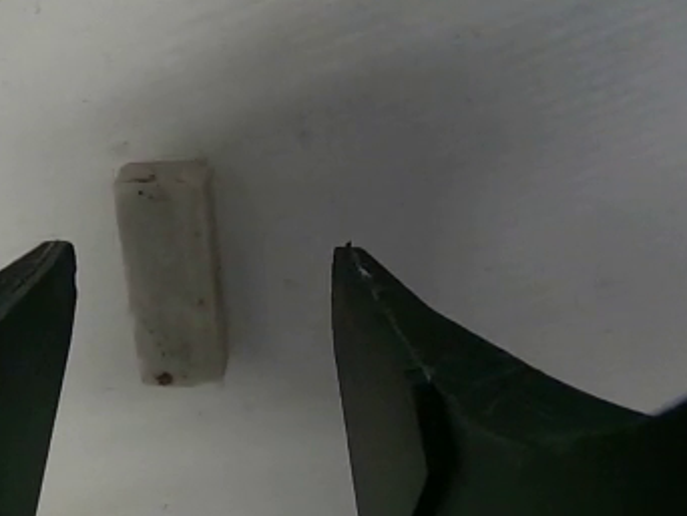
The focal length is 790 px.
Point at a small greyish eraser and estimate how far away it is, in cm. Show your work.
Pixel: (159, 197)
Edge pixels: (127, 277), (217, 268)
Size in the image = √((217 - 127)² + (277 - 268)²) = 90 px
True size ≈ 2.1 cm
Depth = focal length · true size / size in the image = 790 · 2.1 / 90 = 18.4 cm
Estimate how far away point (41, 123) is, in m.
0.180
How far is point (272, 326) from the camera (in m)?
0.192
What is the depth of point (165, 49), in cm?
16.8
